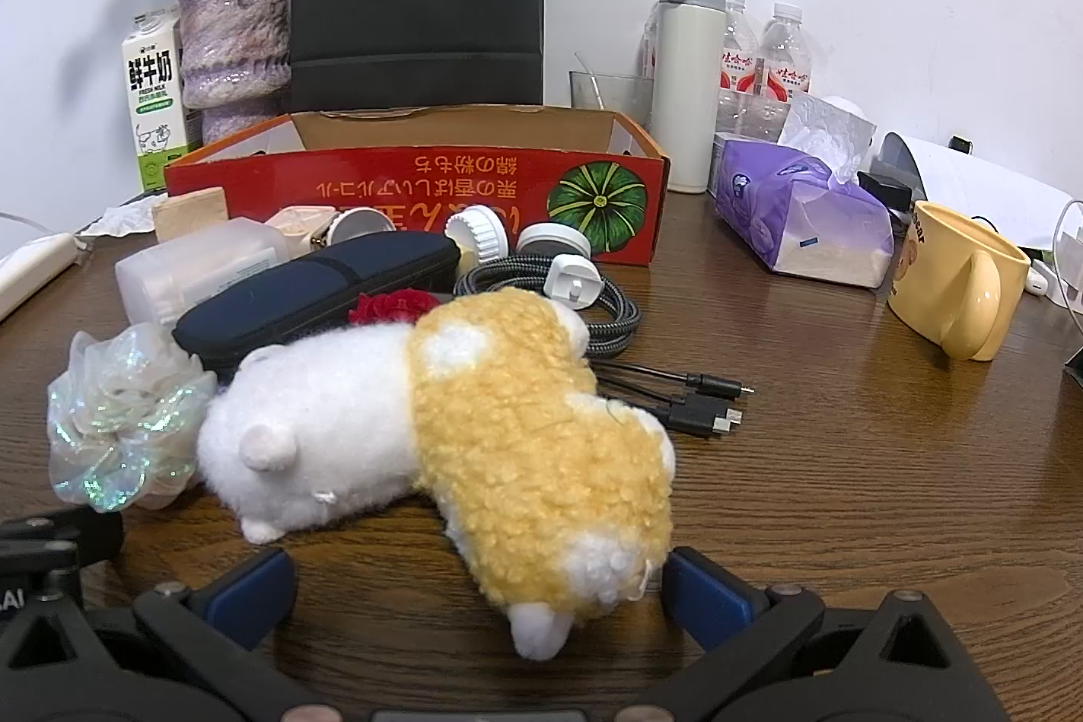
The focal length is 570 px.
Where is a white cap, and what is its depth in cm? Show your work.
Location: (476, 227)
Edges: (457, 212), (507, 256)
Size in pixels = sqrt((507 - 457)**2 + (256 - 212)**2) = 67 px
Actual size ~ 3.6 cm
Distance from the camera = focal length * actual size / size in pixels = 570 * 3.6 / 67 = 30.6 cm
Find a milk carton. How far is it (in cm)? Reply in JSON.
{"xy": [164, 128], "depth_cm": 52.2}
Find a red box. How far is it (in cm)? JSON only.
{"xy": [586, 169], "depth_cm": 29.4}
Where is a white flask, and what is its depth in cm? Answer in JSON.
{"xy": [692, 21], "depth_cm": 38.3}
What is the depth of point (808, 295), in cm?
31.2
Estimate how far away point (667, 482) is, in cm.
11.3
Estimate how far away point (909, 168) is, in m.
0.473
